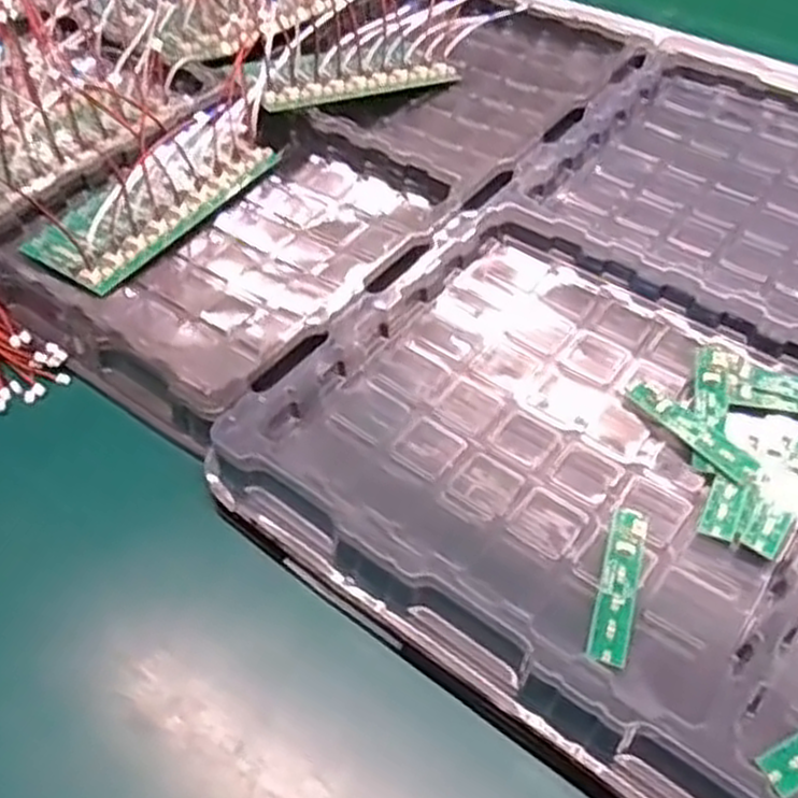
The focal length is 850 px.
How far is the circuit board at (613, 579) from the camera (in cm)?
40.9
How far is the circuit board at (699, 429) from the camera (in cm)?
46.7
